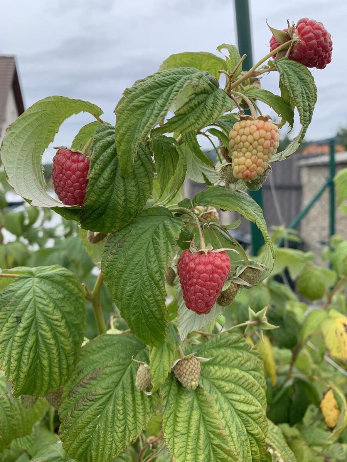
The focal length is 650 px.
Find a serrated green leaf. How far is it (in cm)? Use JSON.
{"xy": [141, 270], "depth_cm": 24.4}
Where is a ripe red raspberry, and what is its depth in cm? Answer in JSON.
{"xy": [202, 278], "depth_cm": 24.0}
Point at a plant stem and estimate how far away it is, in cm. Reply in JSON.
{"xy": [98, 304], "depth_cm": 31.2}
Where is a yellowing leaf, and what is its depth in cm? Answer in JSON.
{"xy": [268, 358], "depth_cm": 41.2}
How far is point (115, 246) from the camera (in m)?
0.25
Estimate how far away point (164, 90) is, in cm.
23.0
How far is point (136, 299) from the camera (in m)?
0.24
